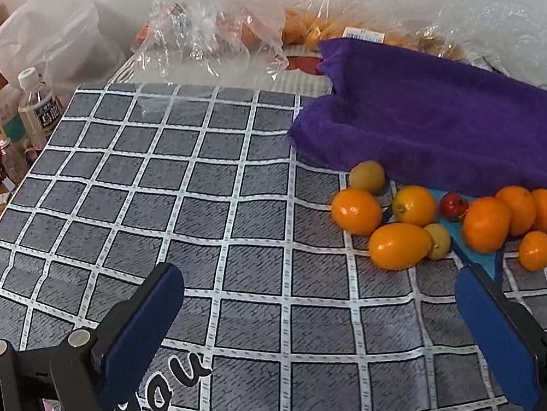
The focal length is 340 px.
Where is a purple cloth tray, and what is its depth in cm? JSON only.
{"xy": [442, 123], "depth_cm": 34.3}
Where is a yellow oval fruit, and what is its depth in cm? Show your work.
Pixel: (396, 246)
Endpoints: (400, 223), (400, 270)
Size in the image = 270 − 223 = 47 px
True size ≈ 3.0 cm
Depth = focal length × true size / size in the image = 340 × 3.0 / 47 = 21.7 cm
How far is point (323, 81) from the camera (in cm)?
38.9
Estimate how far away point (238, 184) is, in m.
0.254
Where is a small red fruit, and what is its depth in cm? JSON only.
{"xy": [451, 207], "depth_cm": 24.3}
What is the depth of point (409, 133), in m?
0.320
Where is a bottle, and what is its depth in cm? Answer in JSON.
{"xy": [39, 105], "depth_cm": 31.6}
